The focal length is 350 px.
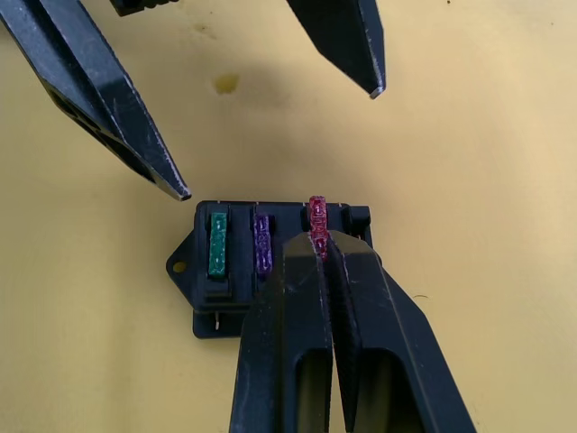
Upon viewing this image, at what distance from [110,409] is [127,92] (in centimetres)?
9.6

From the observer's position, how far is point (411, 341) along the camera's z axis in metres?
0.061

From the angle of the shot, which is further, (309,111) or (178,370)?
(309,111)

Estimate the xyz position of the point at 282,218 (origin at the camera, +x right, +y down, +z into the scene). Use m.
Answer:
(-0.002, 0.002, 0.127)

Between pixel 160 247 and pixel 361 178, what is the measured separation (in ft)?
0.284

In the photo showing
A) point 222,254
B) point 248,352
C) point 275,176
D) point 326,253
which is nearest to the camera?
point 248,352

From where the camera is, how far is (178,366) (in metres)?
0.117

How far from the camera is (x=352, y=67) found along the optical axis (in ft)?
0.400

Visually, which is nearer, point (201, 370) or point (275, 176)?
point (201, 370)

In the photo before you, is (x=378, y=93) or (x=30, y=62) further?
(x=378, y=93)

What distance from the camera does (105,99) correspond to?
7.7cm

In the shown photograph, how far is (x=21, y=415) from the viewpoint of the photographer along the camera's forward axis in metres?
0.104

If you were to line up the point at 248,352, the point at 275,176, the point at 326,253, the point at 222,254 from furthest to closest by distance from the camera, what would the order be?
the point at 275,176
the point at 222,254
the point at 326,253
the point at 248,352

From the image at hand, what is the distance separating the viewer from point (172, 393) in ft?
0.373

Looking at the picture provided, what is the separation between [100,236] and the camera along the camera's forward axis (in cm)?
12.6

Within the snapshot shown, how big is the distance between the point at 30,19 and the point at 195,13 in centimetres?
10.9

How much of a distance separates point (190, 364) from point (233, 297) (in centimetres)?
2.9

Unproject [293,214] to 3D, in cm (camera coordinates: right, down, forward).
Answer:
(0.1, 0.1, 12.9)

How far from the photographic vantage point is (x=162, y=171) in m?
0.084

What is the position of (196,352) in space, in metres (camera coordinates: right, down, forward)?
(-0.032, 0.048, 0.120)

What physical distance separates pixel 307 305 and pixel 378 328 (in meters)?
0.013

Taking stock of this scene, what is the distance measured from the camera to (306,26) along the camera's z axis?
5.28 inches

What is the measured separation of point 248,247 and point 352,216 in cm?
4.2
